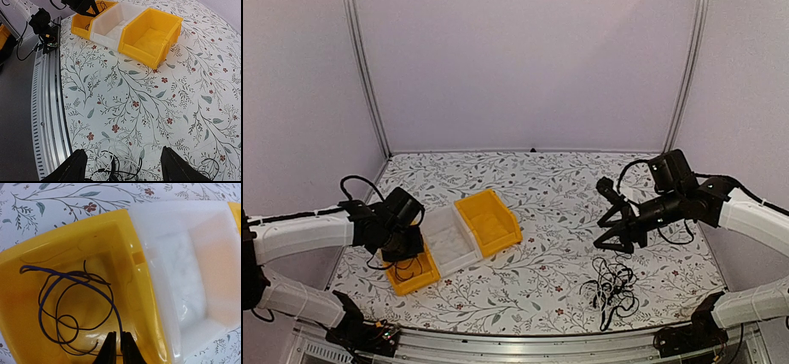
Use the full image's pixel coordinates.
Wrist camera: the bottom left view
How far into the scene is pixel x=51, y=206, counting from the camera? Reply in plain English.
Roughly 14.6 centimeters from the viewpoint.
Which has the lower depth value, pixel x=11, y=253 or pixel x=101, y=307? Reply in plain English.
Pixel x=11, y=253, by the look of it.
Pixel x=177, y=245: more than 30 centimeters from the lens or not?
no
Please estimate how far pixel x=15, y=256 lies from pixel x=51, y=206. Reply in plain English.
About 11.5 centimeters apart.
